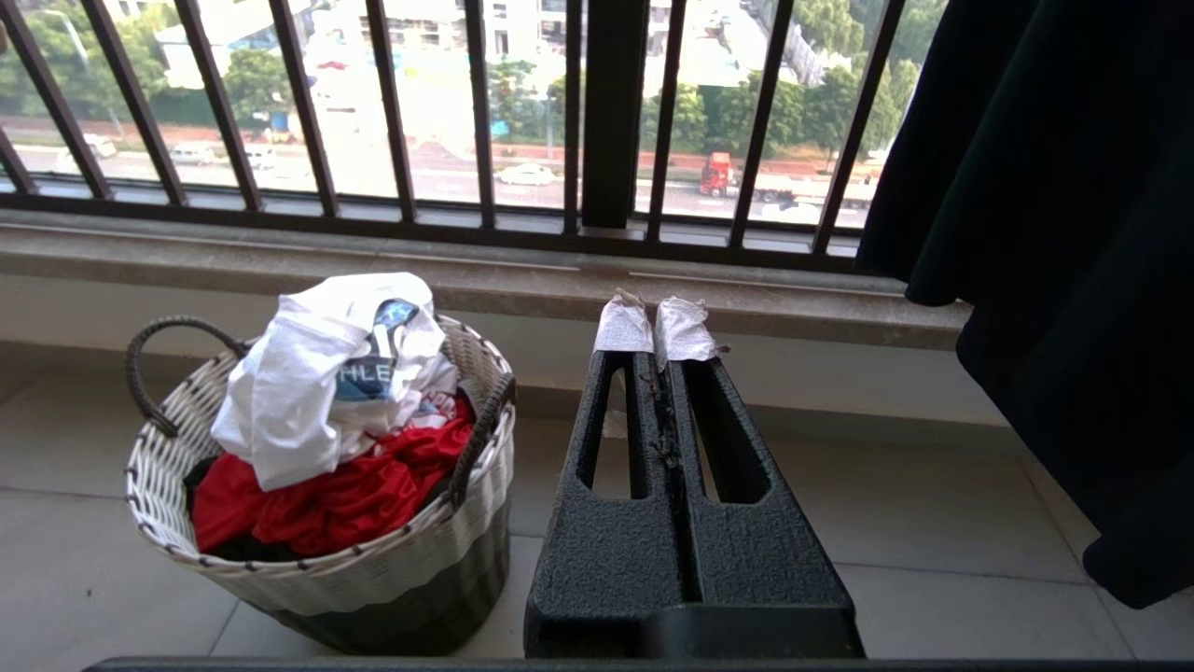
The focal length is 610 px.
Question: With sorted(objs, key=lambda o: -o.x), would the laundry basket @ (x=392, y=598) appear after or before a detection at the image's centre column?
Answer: after

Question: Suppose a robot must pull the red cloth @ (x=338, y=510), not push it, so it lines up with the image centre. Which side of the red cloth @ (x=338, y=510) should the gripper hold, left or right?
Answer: right

